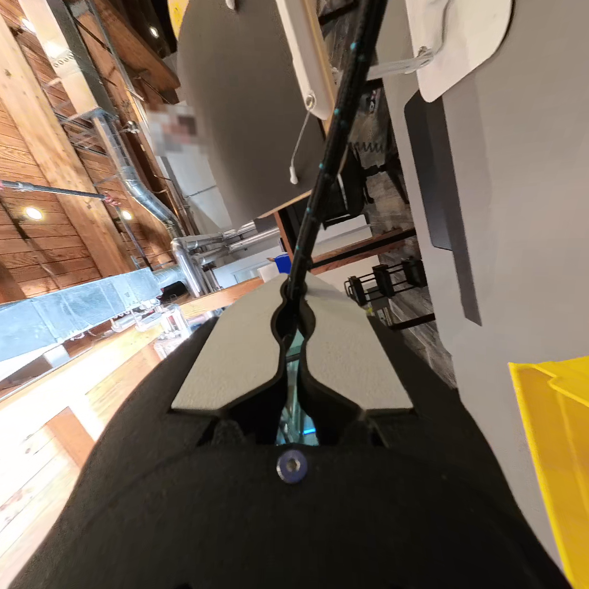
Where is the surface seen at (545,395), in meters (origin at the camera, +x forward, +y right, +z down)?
(0.191, 0.194, 0.078)

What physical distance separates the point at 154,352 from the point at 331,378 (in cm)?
382.2

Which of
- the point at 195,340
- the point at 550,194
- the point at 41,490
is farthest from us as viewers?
the point at 41,490

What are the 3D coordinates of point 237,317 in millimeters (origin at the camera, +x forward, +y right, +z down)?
(94, -21, 9)

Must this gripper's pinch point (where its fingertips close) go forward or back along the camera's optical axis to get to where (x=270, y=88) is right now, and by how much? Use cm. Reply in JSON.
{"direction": "forward", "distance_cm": 15.3}

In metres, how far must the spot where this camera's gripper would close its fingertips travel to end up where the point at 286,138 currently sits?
0.25

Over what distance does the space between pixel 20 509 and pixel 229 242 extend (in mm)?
3869

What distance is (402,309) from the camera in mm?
3573

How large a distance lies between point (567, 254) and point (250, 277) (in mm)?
4192

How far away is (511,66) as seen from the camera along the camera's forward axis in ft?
0.74

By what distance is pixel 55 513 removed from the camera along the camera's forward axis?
192.9 centimetres

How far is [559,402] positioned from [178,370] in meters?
0.27

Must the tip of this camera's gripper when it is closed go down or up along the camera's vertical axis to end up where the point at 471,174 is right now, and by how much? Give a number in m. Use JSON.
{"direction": "up", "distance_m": 0.146}

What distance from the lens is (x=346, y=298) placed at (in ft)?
0.34

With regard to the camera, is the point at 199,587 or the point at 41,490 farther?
the point at 41,490

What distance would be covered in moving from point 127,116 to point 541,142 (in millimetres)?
4978

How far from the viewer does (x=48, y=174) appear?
2674 mm

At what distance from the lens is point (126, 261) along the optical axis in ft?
9.75

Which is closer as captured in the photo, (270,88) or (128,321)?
(270,88)

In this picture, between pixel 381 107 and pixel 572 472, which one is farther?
pixel 381 107

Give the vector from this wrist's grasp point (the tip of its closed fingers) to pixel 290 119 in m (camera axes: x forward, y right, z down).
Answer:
(0.151, -0.006, -0.198)

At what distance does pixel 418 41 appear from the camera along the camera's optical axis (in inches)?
12.91

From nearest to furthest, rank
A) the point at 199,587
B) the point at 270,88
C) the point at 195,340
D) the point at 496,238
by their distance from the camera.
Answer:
the point at 199,587 < the point at 195,340 < the point at 270,88 < the point at 496,238

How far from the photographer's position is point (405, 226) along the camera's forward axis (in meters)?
2.49

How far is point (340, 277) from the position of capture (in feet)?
13.76

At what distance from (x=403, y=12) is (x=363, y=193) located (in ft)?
4.82

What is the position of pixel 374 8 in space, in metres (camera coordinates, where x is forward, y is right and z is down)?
(0.062, 0.020, -0.072)
